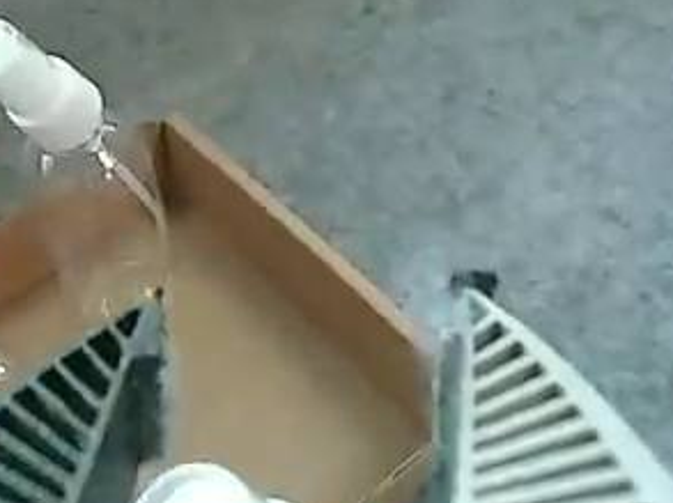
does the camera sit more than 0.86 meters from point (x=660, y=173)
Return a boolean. False
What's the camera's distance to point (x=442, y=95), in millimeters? 430 millimeters
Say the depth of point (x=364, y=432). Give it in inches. 13.5 inches
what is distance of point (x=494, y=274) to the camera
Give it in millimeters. 379 millimeters
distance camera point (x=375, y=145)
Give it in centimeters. 41.5 centimeters
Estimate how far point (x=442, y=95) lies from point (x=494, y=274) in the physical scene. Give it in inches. 3.5 inches
